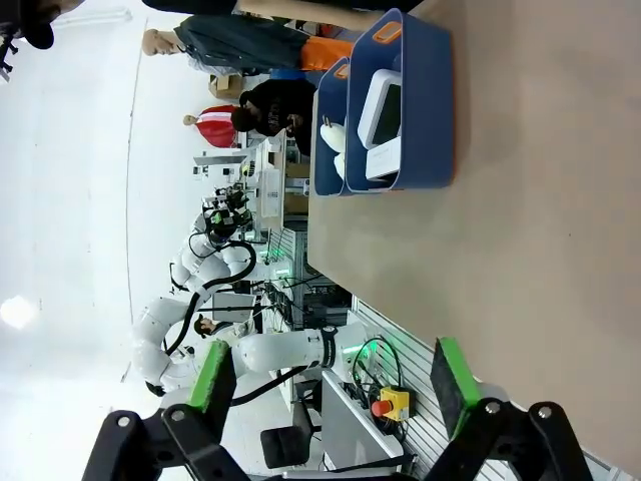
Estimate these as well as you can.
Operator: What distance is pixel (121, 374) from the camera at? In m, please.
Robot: 4.342 m
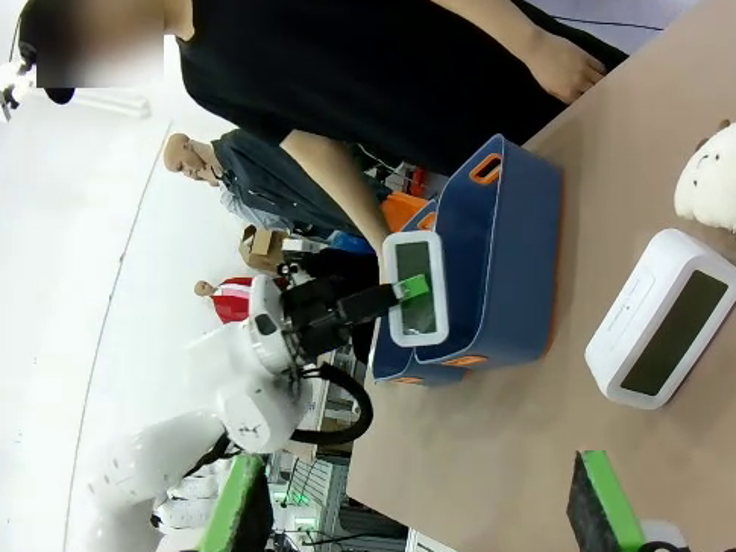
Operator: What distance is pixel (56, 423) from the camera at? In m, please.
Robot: 4.149 m
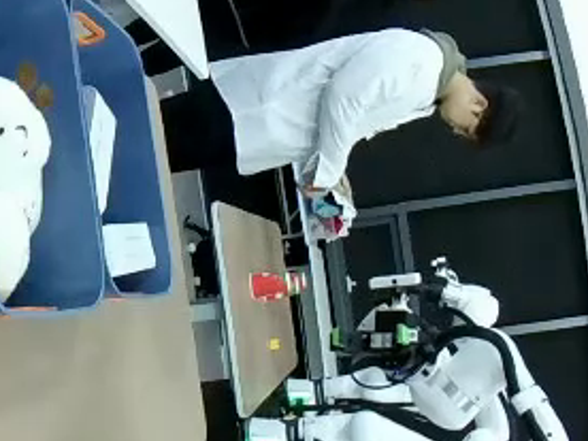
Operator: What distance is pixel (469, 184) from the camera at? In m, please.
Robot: 4.737 m
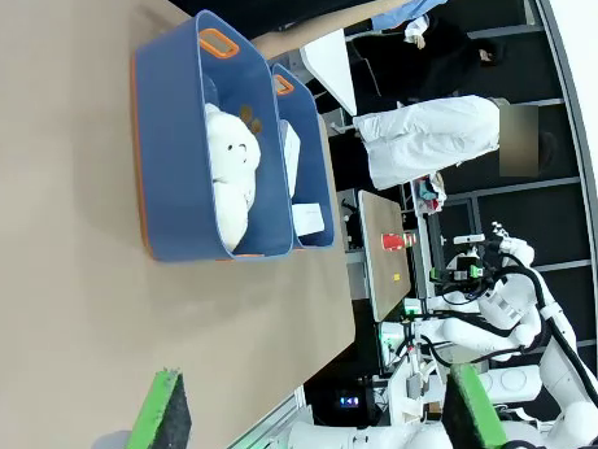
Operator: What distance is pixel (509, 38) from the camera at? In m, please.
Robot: 4.420 m
